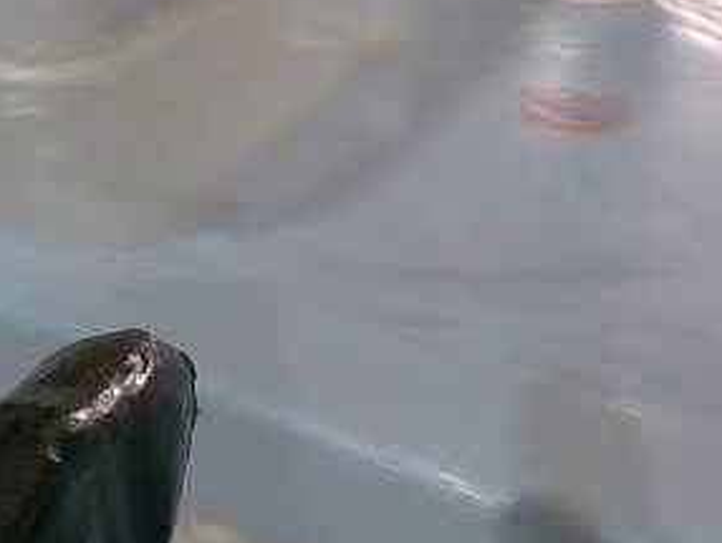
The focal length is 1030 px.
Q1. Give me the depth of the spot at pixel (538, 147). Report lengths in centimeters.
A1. Looks like 25.8 cm.

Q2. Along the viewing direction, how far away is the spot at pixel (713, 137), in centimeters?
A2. Roughly 26.0 cm from the viewpoint.

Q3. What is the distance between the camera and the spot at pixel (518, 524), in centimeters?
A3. Roughly 16.7 cm from the viewpoint.

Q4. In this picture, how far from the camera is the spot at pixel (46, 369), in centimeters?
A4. It's 9.0 cm away.

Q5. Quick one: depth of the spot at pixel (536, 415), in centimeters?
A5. 18.1 cm or so.

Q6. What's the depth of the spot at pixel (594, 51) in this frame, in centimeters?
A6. It's roughly 30.6 cm from the lens.

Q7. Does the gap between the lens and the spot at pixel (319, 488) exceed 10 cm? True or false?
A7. true

